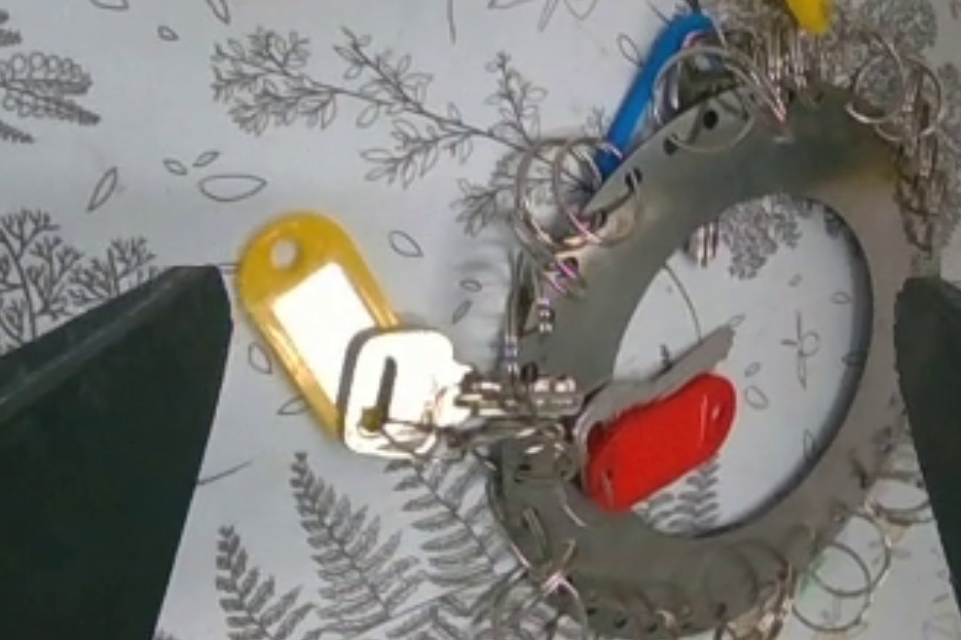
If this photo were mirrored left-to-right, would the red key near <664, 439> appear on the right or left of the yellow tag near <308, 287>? left
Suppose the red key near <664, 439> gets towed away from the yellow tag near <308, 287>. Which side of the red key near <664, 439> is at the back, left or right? left
